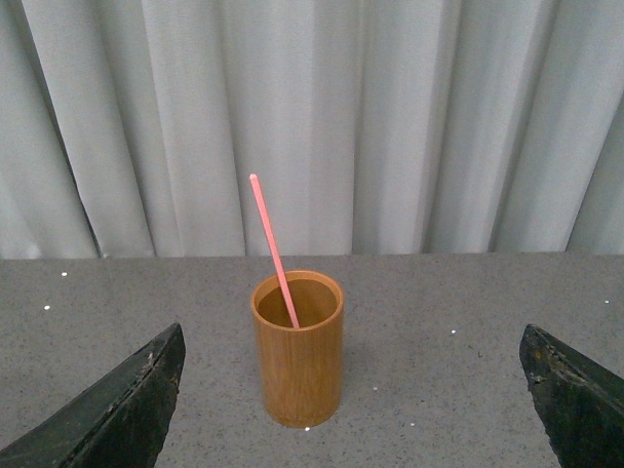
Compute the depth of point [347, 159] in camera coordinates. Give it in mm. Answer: 583 millimeters
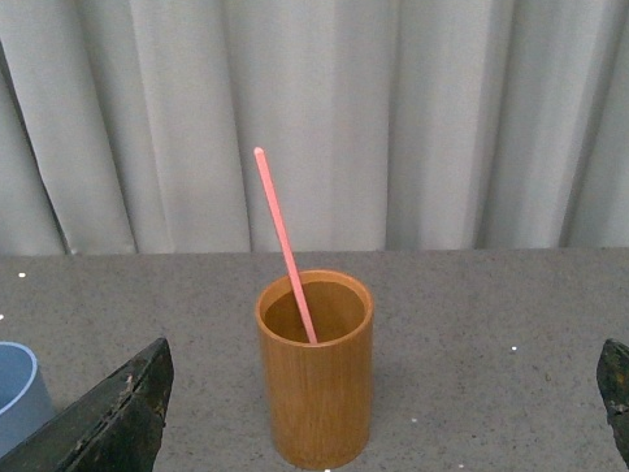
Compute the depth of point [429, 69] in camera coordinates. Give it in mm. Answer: 558 millimeters
